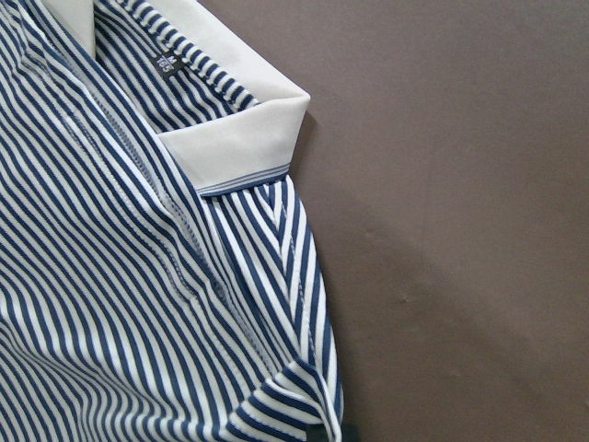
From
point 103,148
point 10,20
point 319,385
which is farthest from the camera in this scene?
point 10,20

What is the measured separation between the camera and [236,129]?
0.713ft

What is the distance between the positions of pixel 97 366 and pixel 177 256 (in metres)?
0.068

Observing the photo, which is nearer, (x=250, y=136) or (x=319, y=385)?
(x=319, y=385)

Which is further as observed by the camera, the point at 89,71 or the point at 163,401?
the point at 89,71

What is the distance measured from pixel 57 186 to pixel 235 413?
0.499 ft

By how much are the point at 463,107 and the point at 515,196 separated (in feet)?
0.167

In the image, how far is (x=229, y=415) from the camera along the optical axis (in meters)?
0.199

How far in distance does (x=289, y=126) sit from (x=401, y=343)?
0.119 metres

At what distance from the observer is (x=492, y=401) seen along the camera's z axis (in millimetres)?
195

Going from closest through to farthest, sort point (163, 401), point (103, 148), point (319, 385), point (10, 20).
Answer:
point (319, 385) < point (163, 401) < point (103, 148) < point (10, 20)

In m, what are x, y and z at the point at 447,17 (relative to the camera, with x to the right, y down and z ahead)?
(0.079, -0.105, 0.220)

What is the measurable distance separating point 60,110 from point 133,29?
2.42 inches

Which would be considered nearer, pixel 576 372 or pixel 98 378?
pixel 576 372

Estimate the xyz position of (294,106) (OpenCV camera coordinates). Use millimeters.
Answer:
(-1, -57, 213)

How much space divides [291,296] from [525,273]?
110 mm

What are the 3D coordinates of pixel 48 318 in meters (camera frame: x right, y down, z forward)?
(-0.131, 0.052, 0.225)

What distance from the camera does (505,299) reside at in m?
0.199

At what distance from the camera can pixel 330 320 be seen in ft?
0.695

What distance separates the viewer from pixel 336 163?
22.1 centimetres

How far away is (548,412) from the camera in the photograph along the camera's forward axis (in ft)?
0.624

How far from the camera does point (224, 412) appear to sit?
20.1cm

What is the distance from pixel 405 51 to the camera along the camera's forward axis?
0.222 meters
